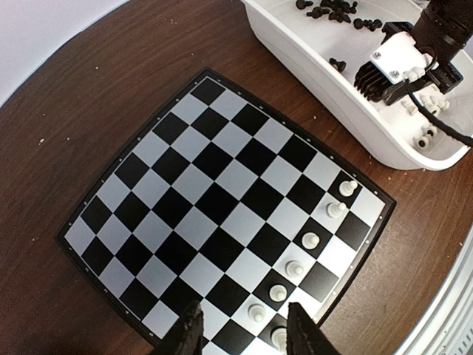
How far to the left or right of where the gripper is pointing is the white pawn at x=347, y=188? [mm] About 102 mm to the right.
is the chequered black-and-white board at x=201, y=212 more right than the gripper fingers No.
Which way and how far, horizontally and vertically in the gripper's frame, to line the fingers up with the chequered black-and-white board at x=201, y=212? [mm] The gripper should go 43 mm to the left and 36 mm down.
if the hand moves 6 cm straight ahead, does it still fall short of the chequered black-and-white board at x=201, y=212 Yes.
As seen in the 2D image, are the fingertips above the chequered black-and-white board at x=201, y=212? No.
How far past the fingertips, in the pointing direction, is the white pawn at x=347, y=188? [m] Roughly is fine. 0.15 m or so.
